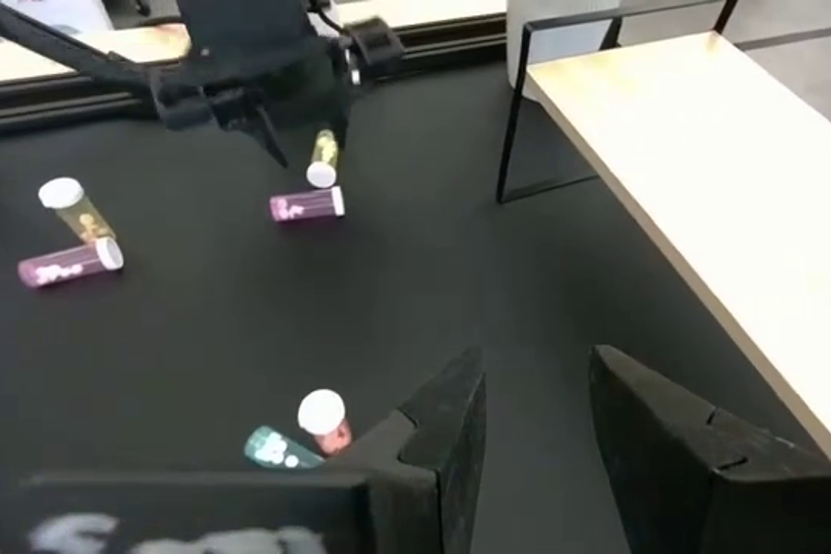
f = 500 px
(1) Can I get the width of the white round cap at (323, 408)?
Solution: roughly 1.1 in
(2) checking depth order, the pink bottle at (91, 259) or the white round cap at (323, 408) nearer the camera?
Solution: the white round cap
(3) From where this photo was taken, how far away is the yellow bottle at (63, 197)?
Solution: roughly 15.1 in
